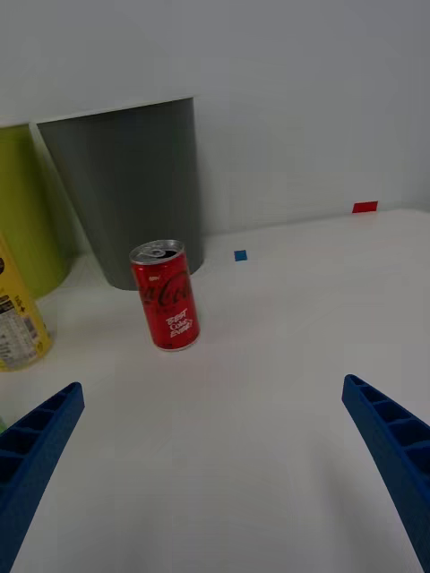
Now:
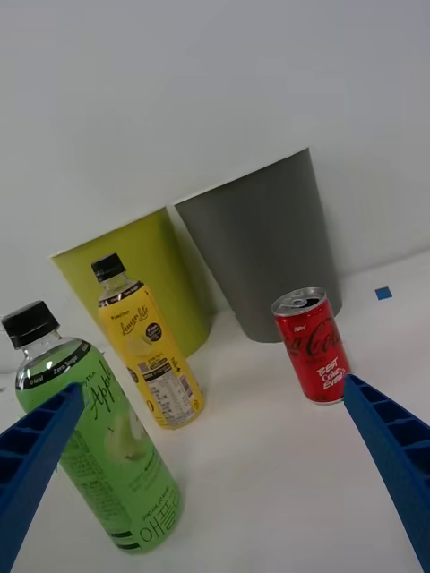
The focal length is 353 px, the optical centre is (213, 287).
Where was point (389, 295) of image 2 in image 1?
[245, 258]
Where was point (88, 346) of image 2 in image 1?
out of view
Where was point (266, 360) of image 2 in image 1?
[122, 307]
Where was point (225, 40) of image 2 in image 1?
out of view
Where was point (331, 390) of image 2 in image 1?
[177, 338]
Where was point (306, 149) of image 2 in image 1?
[190, 99]
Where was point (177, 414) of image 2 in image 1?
[17, 355]
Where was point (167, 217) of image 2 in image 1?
[28, 136]
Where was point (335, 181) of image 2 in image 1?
[215, 140]
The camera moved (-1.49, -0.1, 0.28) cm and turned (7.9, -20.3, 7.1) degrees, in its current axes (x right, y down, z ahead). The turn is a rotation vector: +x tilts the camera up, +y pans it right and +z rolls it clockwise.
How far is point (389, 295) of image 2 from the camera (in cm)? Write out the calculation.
Same point in image 1: (245, 258)
Lens distortion: small
With the camera's turn undone = (245, 258) rotated by (-7.9, 20.3, -7.1) degrees = (380, 294)
Disparity in x = 380 - 389 = -9 px, too small to triangulate
Depth by eye ≈ 49.1 cm
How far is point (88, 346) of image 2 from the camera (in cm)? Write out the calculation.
Same point in image 1: out of view, so can't triangulate
Depth by eye ≈ 25.7 cm
